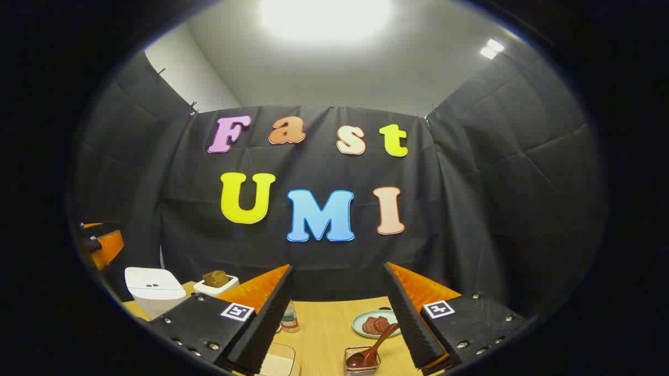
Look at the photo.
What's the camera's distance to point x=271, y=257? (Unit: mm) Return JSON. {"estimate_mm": 858}
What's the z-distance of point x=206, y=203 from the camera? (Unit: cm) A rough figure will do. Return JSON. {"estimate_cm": 87}
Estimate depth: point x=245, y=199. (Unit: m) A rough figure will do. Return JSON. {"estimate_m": 0.94}
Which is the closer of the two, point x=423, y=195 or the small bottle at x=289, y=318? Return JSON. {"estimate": "small bottle at x=289, y=318"}
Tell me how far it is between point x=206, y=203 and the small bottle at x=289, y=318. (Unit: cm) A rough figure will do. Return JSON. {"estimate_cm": 86}
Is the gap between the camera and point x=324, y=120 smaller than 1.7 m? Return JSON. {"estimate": true}
